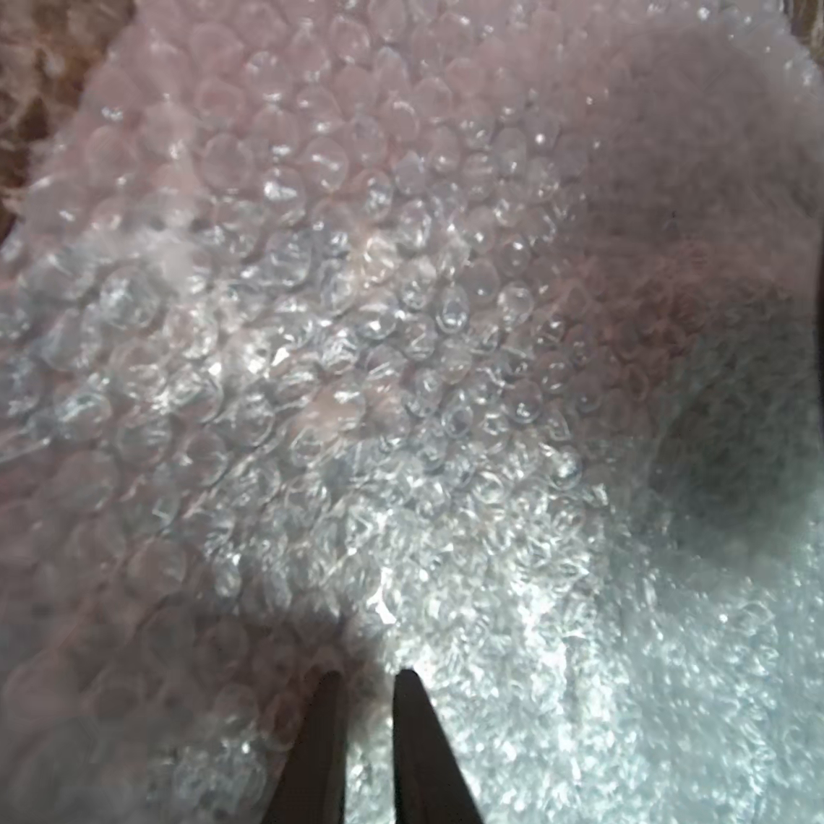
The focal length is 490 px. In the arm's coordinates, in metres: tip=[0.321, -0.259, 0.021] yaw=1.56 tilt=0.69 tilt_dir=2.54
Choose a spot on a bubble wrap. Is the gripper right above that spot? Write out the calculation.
Bubble wrap: at (371, 395)
Going straight down, the gripper lands at: (359, 687)
Gap right in the picture ≈ 0.002 m
Gap up in the picture ≈ 0.055 m
Picture right, in the arm's axes = (cos(yaw), sin(yaw)) = (cos(1.56), sin(1.56)) = (0.011, 1.000)
Picture up, in the arm's axes = (-sin(yaw), cos(yaw)) = (-1.000, 0.011)
Move = gap right · picture right + gap up · picture up = 0.002 · (0.011, 1.000) + 0.055 · (-1.000, 0.011) = (-0.055, 0.003) m
New position = tip + move = (0.321, -0.259) + (-0.055, 0.003) = (0.266, -0.256) m
Distance to move = √((-0.055)² + 0.003²) = 0.055 m
Lined up (within 0.02 m)? 0.055 ≥ 0.02, so no
